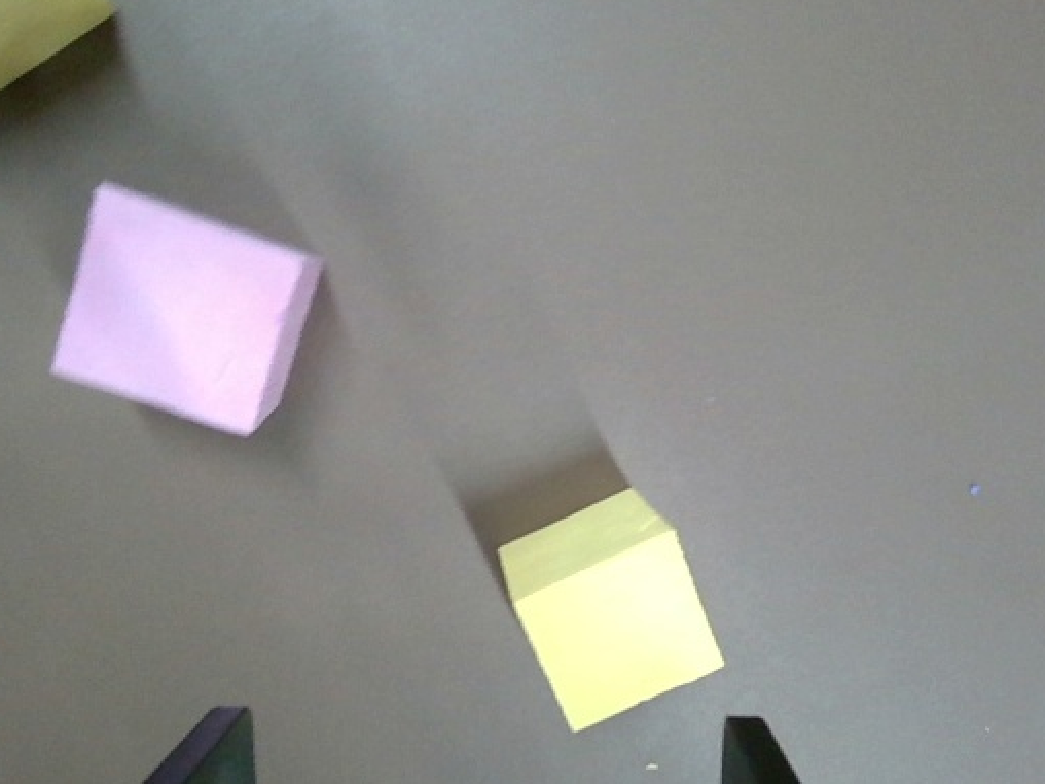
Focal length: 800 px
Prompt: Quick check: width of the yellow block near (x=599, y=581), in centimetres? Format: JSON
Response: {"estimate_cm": 6.2}

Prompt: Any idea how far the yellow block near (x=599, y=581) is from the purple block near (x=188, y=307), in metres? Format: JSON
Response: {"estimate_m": 0.164}

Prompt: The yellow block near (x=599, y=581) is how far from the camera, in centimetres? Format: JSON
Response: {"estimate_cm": 28.5}

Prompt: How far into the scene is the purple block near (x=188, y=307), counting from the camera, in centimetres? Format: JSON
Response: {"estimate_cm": 24.7}

